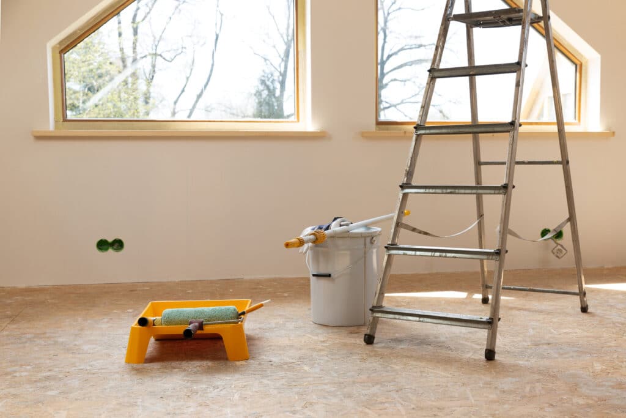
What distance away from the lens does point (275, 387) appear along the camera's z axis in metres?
2.04

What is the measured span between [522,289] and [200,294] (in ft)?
5.67

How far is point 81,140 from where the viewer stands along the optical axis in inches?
150

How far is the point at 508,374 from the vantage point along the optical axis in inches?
83.7

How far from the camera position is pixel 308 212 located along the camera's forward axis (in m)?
4.04

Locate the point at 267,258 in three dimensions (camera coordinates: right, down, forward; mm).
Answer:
(-290, 316, 4020)

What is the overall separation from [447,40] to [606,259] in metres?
1.83

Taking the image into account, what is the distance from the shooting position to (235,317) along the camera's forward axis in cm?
237

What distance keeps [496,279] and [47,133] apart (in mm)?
2743

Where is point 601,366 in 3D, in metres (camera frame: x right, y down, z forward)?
(1.01, 0.55, 2.20)

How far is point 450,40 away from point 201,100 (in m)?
1.71

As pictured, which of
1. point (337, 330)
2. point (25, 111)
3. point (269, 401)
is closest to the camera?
point (269, 401)

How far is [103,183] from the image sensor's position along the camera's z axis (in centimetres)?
385

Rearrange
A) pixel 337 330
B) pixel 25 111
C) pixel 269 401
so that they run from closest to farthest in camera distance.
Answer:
pixel 269 401 < pixel 337 330 < pixel 25 111

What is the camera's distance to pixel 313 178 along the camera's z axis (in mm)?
4031

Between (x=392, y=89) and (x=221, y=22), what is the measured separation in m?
1.18

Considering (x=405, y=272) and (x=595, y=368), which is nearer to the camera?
(x=595, y=368)

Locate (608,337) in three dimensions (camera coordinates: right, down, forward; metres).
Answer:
(1.21, 0.52, 2.58)

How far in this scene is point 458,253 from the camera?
239cm

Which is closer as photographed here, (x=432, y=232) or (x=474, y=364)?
(x=474, y=364)

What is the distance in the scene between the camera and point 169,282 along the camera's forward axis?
12.8ft

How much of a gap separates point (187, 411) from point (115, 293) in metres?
1.91

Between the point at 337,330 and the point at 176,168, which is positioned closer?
the point at 337,330
